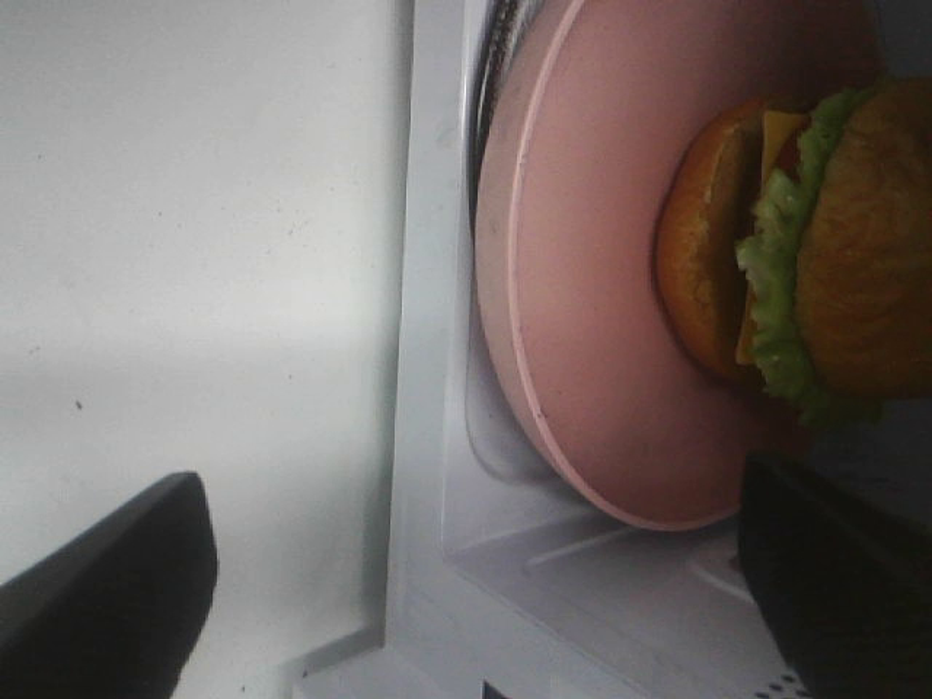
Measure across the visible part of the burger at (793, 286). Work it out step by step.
Actual size ≈ 10.0 cm
Edges: (793, 102), (793, 407)
Apparent size = 407 − 102 = 305 px
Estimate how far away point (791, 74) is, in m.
0.282
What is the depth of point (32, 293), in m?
0.189
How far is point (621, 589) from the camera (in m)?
0.213
